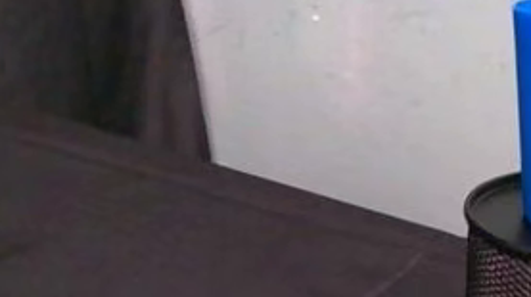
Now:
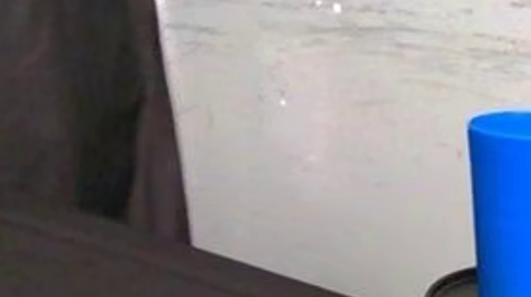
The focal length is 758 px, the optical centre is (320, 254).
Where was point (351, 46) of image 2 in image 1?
out of view
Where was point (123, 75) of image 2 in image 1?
out of view
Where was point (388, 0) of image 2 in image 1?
out of view
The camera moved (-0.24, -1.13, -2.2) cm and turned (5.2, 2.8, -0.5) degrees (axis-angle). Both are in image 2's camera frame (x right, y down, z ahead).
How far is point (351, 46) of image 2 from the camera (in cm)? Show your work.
Match in image 1: out of view, so can't triangulate
Depth ≈ 84.0 cm
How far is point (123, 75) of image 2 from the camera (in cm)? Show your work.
Match in image 1: out of view, so can't triangulate
Depth ≈ 100.1 cm
